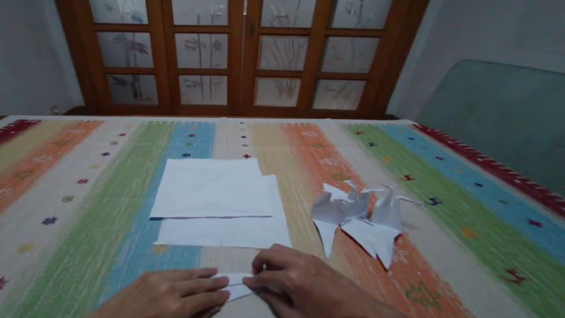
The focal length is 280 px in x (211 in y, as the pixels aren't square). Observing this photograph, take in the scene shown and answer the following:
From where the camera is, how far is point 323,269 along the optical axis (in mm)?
385

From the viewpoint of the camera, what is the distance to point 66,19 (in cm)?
162.0

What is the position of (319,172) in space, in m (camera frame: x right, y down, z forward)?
(0.078, 0.035, 0.679)

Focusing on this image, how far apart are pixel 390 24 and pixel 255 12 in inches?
39.66

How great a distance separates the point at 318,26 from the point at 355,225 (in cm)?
200.7

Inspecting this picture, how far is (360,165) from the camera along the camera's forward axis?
28.75 inches

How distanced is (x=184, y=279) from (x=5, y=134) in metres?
0.769

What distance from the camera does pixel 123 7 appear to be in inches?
62.77

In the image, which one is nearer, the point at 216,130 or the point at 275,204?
the point at 275,204

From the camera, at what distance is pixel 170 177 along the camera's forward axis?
0.582m

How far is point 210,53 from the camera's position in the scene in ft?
6.490

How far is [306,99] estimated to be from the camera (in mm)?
2435

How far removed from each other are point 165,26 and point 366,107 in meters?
2.023

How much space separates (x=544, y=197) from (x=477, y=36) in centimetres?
156.0

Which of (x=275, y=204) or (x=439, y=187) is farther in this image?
(x=439, y=187)

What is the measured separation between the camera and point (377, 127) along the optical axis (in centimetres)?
96.2

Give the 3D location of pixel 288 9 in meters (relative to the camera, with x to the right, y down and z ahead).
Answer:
(0.060, -1.398, 1.807)

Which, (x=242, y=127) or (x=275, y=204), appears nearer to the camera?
(x=275, y=204)

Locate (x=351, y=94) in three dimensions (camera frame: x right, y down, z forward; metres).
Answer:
(0.608, -0.765, 2.550)

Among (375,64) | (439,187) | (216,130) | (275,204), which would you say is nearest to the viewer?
(275,204)

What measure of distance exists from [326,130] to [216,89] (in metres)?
1.691

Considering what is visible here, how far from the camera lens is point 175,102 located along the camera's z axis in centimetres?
234.2

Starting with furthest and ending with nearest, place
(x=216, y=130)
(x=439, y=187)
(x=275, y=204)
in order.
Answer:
(x=216, y=130) > (x=439, y=187) > (x=275, y=204)
